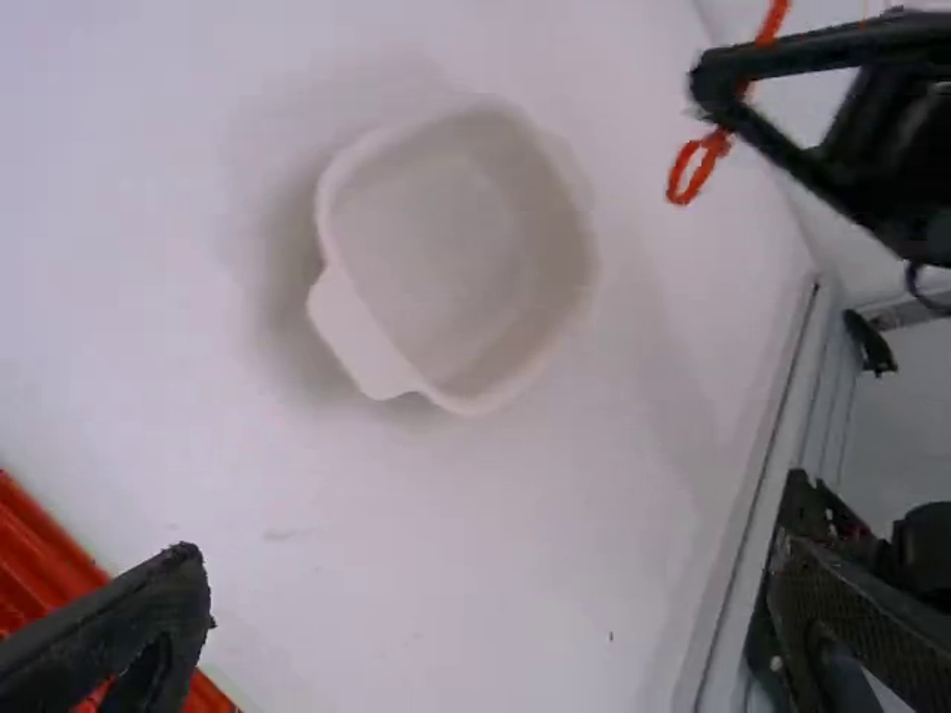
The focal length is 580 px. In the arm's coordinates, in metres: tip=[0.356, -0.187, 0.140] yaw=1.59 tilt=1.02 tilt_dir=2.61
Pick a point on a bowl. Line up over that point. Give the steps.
Bowl: pixel (448, 266)
Spot straight below the gripper: (200, 577)
Gap right in the image ≈ 0.109 m
Gap up in the image ≈ 0.172 m
Image right, in the arm's axes = (cos(yaw), sin(yaw)) = (cos(1.59), sin(1.59)) = (-0.019, 1.000)
Image up, in the arm's axes = (-sin(yaw), cos(yaw)) = (-1.000, -0.019)
Move = gap right · image right + gap up · image up = 0.109 · (-0.019, 1.000) + 0.172 · (-1.000, -0.019) = (-0.174, 0.106) m
Target = tip + move = (0.356, -0.187) + (-0.174, 0.106) = (0.182, -0.081) m
Length of the move = √((-0.174)² + 0.106²) = 0.204 m
Already lined up (within 0.02 m)? 0.204 ≥ 0.02, so no
